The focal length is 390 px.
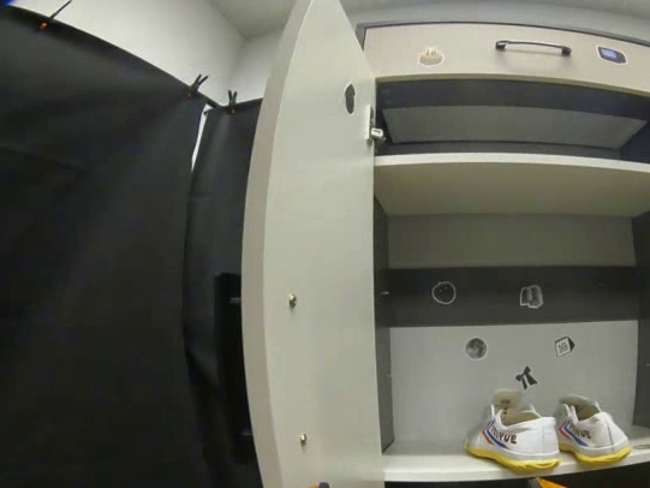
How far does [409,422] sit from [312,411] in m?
0.480

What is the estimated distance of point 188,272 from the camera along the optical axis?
102.2 cm

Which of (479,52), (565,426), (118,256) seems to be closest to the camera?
(565,426)

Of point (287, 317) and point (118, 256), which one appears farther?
point (118, 256)

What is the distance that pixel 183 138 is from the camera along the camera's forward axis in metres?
1.029

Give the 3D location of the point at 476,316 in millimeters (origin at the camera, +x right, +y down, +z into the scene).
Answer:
(267, 144, 631)

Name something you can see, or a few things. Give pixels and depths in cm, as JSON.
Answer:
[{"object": "dark handle", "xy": [531, 46], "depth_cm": 44.0}]

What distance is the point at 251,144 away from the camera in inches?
43.32

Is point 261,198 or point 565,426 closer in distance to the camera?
point 261,198

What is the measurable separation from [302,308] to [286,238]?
0.169 ft

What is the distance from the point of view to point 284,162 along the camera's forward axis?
23.2 centimetres

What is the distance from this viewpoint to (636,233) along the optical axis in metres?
0.545

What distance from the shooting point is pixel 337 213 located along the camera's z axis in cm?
32.9

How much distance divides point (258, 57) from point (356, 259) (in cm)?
171.7

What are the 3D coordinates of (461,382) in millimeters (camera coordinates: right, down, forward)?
(238, 279, 607)

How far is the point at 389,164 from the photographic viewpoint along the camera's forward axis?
1.536 feet

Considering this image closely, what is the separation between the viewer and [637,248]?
21.21 inches

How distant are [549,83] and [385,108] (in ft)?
0.816
